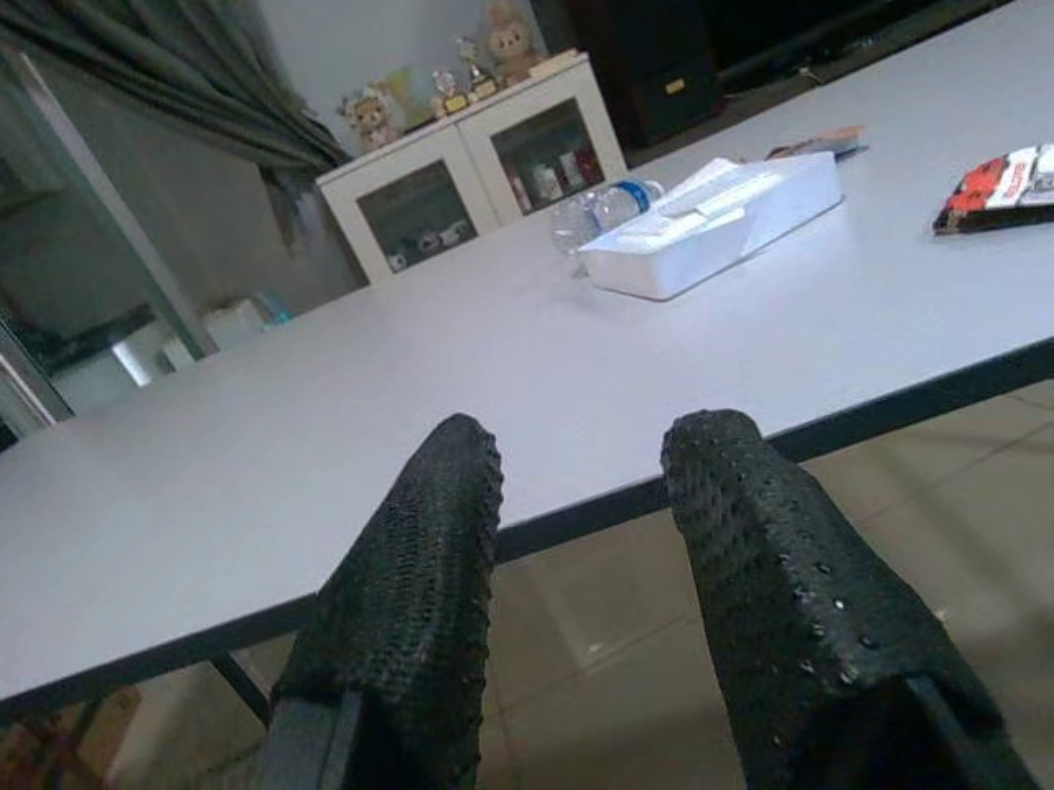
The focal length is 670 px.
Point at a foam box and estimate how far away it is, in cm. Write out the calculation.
Pixel: (715, 221)
Edge pixels: (596, 286), (826, 153)
Apparent span = √((826 - 596)² + (286 - 153)²) = 266 px
Physical span ≈ 17.3 cm
Depth = focal length × physical span / apparent span = 670 × 17.3 / 266 = 43.6 cm
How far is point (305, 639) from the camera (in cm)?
6.1
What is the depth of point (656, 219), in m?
0.463
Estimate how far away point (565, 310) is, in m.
0.484
